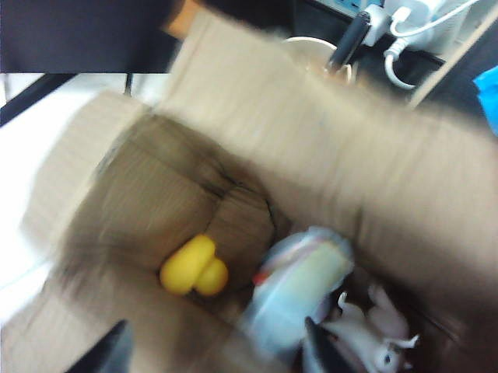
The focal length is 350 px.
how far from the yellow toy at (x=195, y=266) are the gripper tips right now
151mm

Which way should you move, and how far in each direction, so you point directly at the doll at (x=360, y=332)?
67mm to the right; 92mm down

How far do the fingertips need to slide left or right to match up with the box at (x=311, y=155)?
33mm to the right

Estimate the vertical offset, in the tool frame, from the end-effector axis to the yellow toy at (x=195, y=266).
93mm down

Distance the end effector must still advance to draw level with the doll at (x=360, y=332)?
65mm

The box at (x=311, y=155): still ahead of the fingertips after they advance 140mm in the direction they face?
No

